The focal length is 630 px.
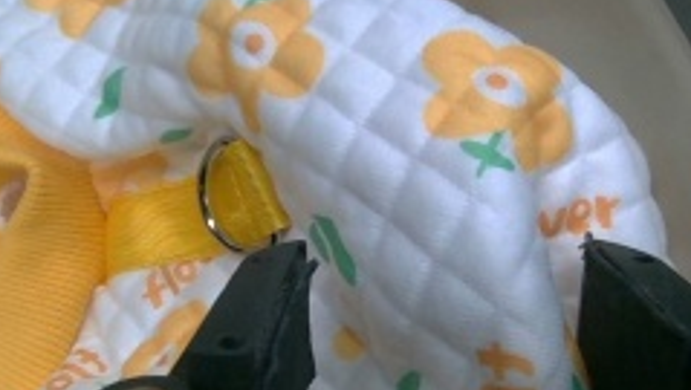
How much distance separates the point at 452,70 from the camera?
10.2cm

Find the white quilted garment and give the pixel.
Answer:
[406,154]

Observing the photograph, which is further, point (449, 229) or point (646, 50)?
point (646, 50)

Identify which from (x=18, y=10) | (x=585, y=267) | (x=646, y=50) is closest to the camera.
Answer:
(x=585, y=267)

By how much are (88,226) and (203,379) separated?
9.4 centimetres

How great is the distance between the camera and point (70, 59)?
0.15 meters

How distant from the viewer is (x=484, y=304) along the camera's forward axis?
3.42 inches

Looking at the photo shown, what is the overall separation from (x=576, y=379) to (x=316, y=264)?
0.05 m

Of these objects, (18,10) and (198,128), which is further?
(18,10)

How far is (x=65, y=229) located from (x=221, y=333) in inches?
3.50

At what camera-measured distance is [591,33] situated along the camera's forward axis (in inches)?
4.94

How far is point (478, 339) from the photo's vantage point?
0.09 metres

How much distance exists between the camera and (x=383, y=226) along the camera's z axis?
9.9 centimetres

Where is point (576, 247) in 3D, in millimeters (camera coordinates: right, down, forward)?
(40, 9, 107)

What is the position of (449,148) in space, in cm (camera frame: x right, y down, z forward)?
(1.6, -0.7, 9.4)

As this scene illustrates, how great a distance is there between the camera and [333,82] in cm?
10.6

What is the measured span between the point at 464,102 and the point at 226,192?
0.06 m

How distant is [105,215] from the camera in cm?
15.5

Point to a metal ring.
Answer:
(235, 195)
